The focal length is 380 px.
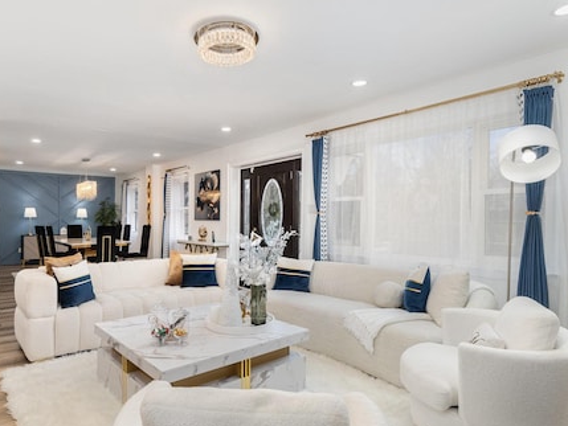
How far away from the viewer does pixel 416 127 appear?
4.03 metres

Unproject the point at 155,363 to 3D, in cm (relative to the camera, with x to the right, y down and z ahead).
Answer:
(-72, 84, 203)

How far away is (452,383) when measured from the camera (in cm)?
200

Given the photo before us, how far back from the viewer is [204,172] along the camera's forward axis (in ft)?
23.6

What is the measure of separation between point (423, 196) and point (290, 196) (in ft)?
7.13

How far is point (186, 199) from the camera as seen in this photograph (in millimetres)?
7823

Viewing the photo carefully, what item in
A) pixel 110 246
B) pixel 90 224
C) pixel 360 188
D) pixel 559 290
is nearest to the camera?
pixel 559 290

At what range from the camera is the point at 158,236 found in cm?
831

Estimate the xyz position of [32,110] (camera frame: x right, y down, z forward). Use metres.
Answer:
(-3.01, -1.22, 4.33)

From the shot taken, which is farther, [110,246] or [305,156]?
[110,246]

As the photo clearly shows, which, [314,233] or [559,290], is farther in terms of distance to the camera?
[314,233]

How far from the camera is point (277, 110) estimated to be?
15.2 feet

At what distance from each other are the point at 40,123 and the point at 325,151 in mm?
3841

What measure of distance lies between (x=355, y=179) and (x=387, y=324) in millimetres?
1958

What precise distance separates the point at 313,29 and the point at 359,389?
8.50 feet

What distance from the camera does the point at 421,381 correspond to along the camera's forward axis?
6.76ft

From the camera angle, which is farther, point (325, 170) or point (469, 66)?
point (325, 170)

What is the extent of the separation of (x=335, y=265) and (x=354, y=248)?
36 centimetres

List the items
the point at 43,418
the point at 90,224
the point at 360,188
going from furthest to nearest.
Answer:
the point at 90,224
the point at 360,188
the point at 43,418

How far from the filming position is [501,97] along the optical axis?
350cm

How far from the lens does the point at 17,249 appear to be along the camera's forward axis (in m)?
8.99

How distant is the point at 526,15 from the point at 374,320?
2.37 metres

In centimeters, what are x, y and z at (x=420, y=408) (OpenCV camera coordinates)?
(74, 108, 212)
